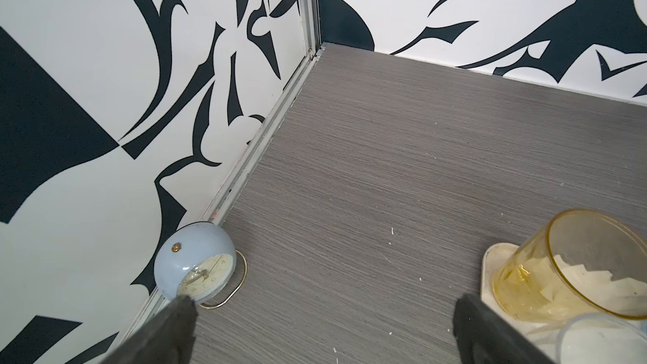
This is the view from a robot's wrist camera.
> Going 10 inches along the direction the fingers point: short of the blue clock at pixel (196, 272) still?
no
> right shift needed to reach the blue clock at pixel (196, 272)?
no
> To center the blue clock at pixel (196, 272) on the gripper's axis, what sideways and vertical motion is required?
5.3 inches to the left and 6.0 inches down
